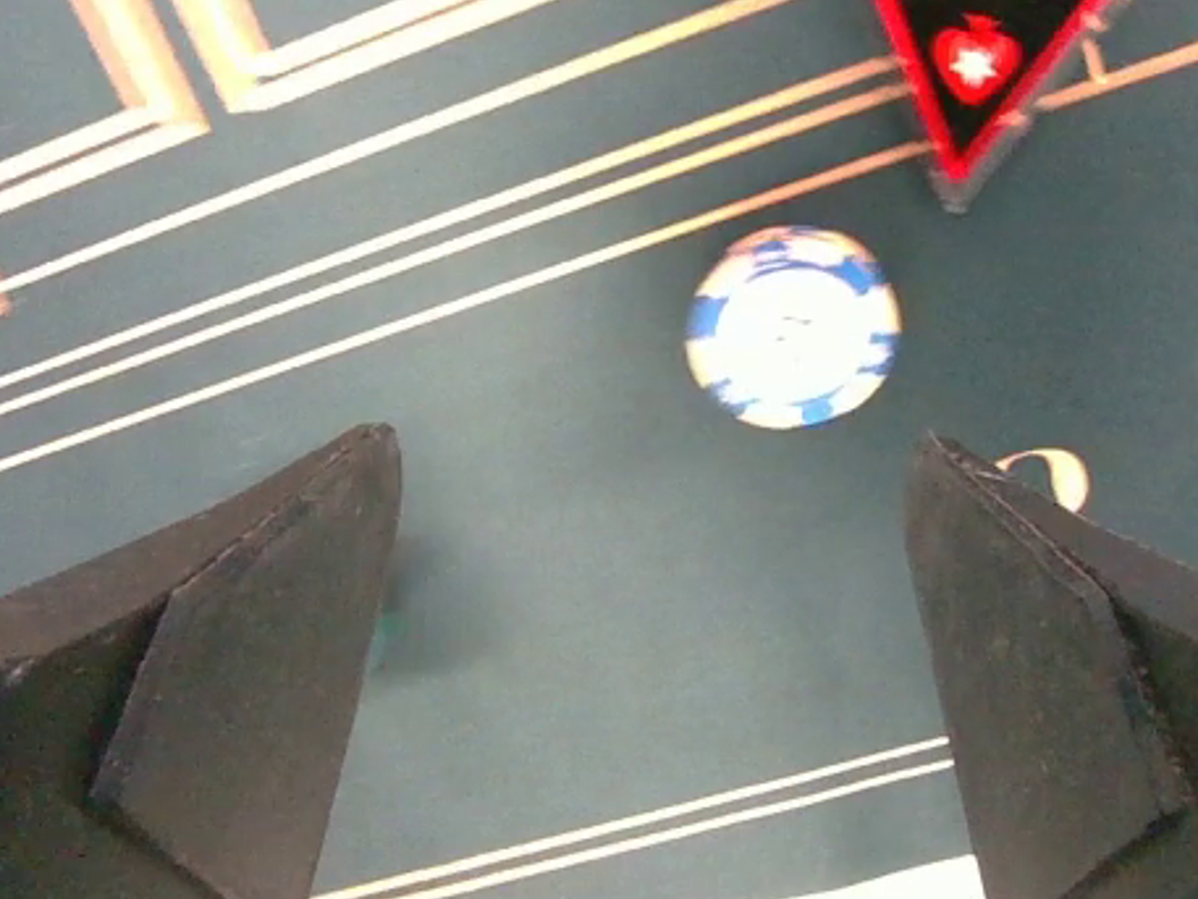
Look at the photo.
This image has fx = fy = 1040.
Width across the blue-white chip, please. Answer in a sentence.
The blue-white chip measures 41 mm across.

